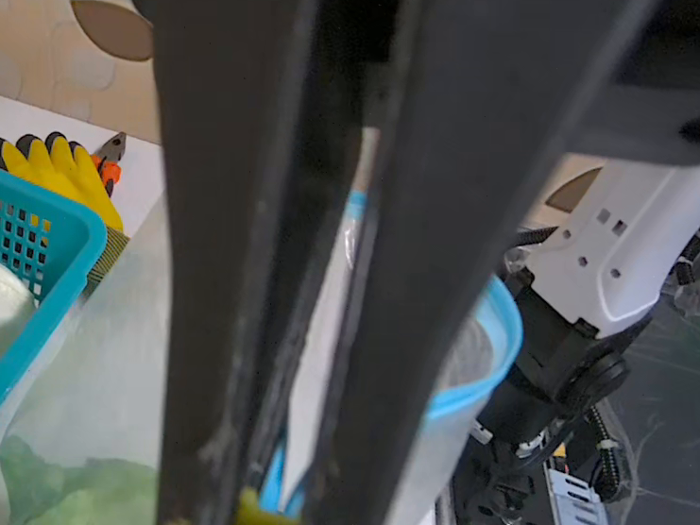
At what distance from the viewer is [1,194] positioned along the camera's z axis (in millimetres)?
422

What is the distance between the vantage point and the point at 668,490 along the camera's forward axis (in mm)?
593

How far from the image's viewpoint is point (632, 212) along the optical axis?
1.417 feet

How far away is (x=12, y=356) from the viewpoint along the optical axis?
328 millimetres

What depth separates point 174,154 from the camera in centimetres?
6.5

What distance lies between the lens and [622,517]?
1.813 feet

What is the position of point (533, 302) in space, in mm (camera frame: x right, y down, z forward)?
(113, 27, 480)

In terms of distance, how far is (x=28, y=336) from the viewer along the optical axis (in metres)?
0.34

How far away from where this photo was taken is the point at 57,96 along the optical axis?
0.75 m

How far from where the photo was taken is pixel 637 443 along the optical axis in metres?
0.62

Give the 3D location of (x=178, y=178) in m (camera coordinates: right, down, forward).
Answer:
(-0.018, -0.008, 0.066)
